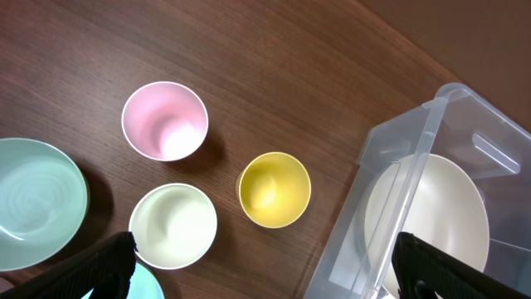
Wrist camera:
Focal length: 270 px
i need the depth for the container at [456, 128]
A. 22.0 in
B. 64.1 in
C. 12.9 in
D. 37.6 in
C
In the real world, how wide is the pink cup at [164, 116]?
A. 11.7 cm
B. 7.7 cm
B
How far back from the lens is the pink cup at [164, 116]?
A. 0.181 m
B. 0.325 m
B
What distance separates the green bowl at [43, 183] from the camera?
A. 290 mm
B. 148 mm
A
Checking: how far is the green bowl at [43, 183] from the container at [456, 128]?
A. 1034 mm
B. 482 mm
B
